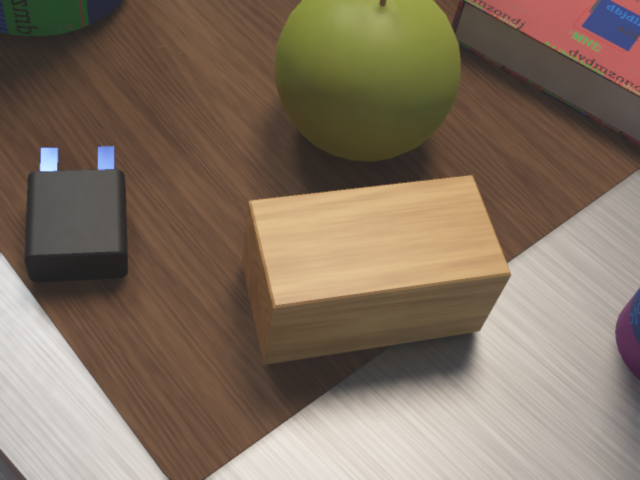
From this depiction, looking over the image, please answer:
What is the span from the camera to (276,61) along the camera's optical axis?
1.240 ft

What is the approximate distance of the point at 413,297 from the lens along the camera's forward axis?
329 mm

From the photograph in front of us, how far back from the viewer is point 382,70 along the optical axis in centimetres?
35.2

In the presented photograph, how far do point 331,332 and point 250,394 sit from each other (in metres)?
0.04

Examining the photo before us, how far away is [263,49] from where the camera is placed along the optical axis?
437 mm

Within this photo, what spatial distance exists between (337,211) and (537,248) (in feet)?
0.34

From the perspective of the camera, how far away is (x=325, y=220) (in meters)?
0.33

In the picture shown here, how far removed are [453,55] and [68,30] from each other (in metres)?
0.17

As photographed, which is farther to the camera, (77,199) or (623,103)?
(623,103)

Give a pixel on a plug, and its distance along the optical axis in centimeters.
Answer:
[76, 221], 35.0 centimeters

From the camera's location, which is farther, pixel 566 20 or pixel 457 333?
pixel 566 20

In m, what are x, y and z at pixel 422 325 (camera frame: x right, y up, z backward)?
(0.038, -0.032, -0.350)

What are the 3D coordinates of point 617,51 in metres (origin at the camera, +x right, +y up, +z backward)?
(0.135, 0.086, -0.427)

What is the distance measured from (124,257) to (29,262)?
0.111ft

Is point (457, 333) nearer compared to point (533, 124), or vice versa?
point (457, 333)

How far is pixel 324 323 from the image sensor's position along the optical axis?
33.0cm

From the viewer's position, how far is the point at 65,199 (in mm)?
355

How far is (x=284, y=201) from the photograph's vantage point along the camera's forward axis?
1.101 feet
